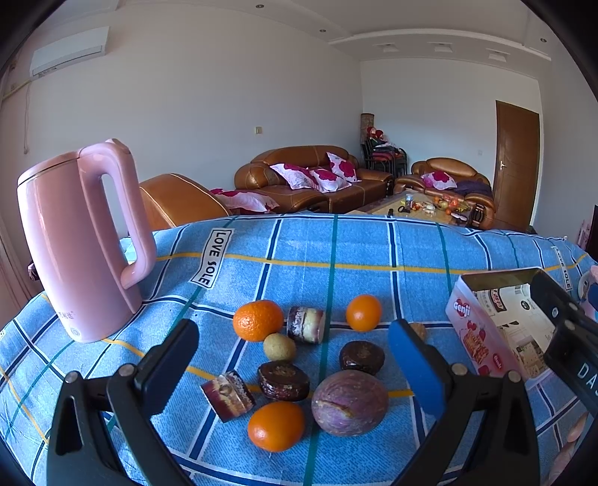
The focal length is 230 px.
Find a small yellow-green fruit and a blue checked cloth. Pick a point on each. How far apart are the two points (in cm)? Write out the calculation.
Small yellow-green fruit: pixel (279, 347), depth ≈ 17.8 cm
Blue checked cloth: pixel (307, 246), depth ≈ 29.5 cm
Offset in the image plane ≈ 9.2 cm
Depth offset = 29.5 − 17.8 = 11.7 cm
Straight-line distance = √(offset in the image plane² + depth offset²) = √(9.2² + 11.7²) = 14.9 cm
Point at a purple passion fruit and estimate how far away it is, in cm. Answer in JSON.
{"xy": [349, 402], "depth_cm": 10.9}
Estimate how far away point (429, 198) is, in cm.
184.1
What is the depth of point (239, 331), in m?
0.19
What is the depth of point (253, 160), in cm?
247.2
